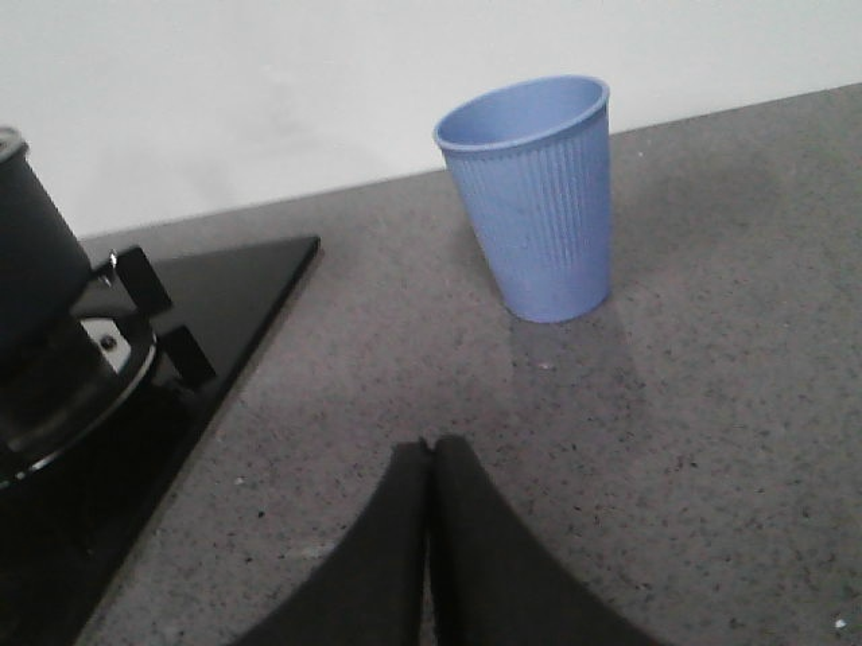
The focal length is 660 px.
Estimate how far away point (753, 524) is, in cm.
22.2
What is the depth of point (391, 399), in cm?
32.8
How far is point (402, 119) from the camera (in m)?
0.548
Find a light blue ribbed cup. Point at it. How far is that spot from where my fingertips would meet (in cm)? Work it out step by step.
Where the fingertips would meet: pixel (439, 488), depth ≈ 11.7 cm
Light blue ribbed cup: pixel (525, 148), depth ≈ 27.2 cm
Forward = object depth - fingertip depth = 27.2 - 11.7 = 15.5 cm
Right of the fingertips ≈ 3.6 cm
Down from the fingertips ≈ -9.8 cm
Distance = sqrt(forward^2 + right^2 + down^2) = sqrt(15.5^2 + 3.6^2 + (-9.8)^2) = 18.7 cm
